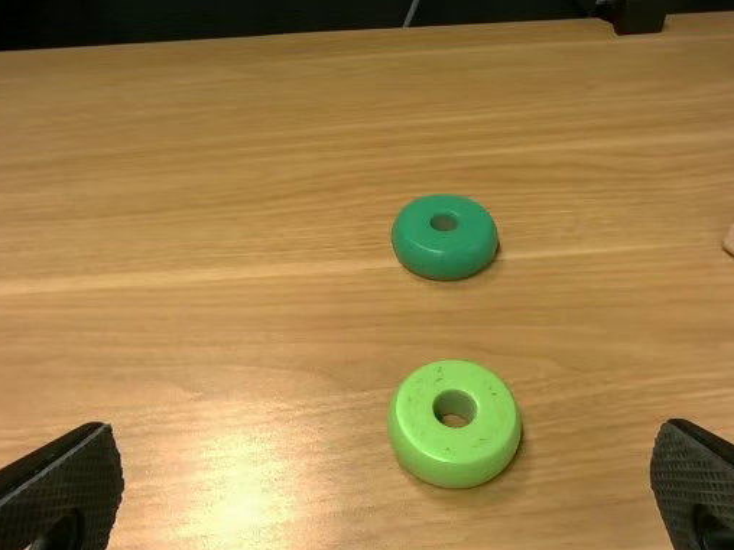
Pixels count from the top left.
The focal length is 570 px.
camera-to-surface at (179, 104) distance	47 cm
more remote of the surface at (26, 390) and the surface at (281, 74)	the surface at (281, 74)
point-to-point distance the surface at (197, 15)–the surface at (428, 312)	50 cm
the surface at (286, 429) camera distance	24 cm
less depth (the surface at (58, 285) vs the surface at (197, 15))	the surface at (58, 285)
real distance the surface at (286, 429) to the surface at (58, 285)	17 cm
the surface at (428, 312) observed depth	29 cm
